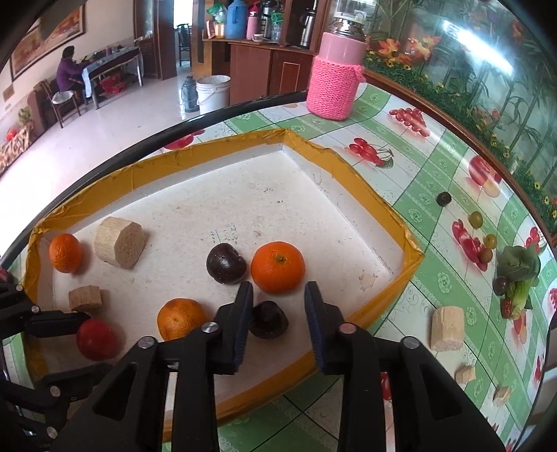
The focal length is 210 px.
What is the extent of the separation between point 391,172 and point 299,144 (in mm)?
138

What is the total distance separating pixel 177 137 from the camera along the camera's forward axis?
0.765ft

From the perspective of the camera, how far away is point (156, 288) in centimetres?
13.5

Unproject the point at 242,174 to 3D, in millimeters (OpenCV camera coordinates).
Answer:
(-34, -57, 205)

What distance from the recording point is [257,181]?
20.2cm

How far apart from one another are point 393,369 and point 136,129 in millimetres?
2275

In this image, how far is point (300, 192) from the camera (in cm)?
20.0

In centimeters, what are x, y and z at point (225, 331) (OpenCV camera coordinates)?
(-2.1, 4.0, 7.8)

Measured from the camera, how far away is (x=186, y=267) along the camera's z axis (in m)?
0.15

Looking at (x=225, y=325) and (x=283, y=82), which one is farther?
(x=283, y=82)

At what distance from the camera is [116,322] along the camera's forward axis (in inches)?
4.49

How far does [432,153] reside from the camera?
0.30 metres

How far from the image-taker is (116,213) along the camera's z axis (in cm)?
16.2

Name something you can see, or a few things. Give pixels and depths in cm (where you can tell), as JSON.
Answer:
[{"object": "leafy vegetable", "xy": [519, 271]}, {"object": "pink knit-sleeved bottle", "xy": [334, 80], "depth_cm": 24.6}, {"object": "dark purple fruit", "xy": [268, 320], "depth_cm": 11.8}]

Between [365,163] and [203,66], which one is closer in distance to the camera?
[365,163]

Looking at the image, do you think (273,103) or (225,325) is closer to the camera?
(225,325)

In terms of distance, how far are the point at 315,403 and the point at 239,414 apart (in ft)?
0.21

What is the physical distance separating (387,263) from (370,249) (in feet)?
0.07
